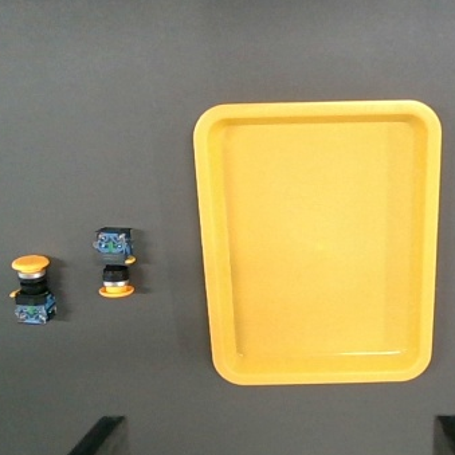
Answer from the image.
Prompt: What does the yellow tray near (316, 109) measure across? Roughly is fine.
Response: 266 mm

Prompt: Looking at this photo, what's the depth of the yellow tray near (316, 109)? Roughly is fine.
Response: 545 mm

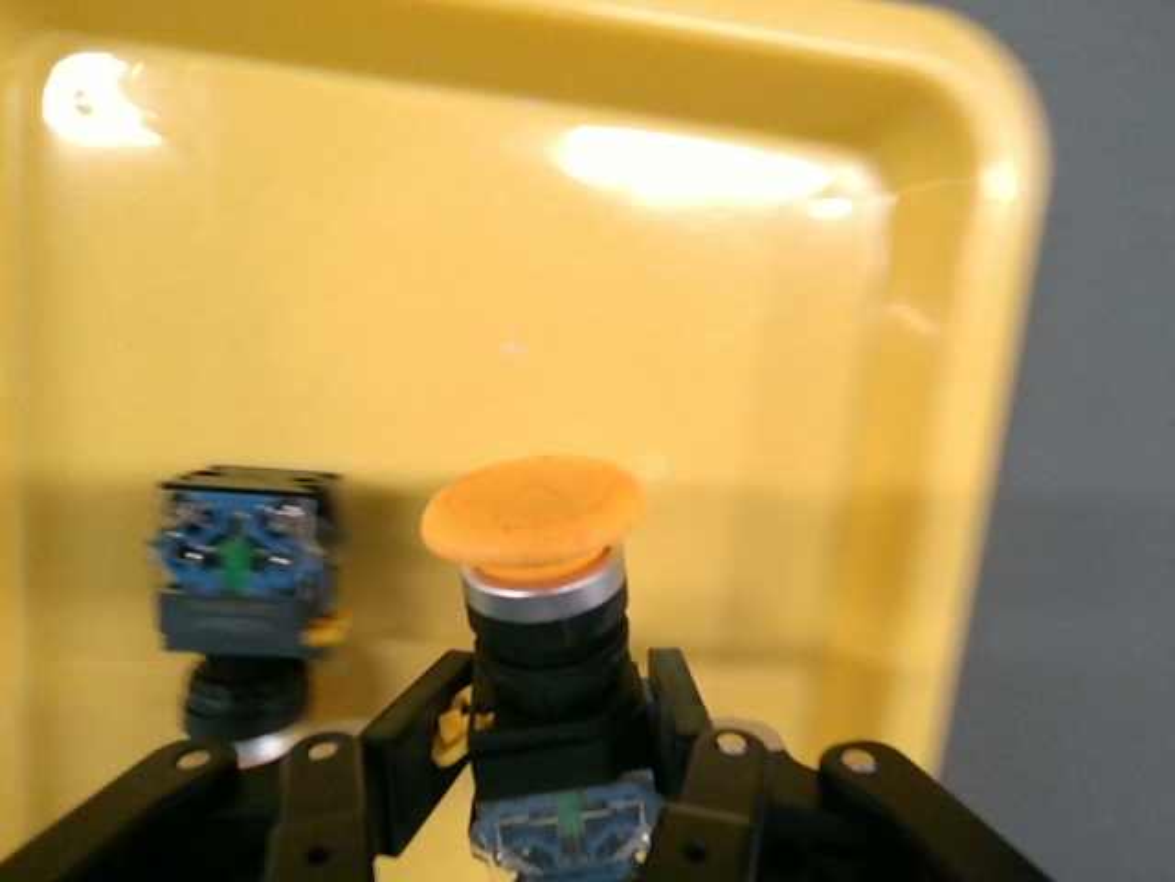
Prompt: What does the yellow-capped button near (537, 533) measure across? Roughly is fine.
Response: 40 mm

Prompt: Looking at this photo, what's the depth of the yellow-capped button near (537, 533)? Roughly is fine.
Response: 122 mm

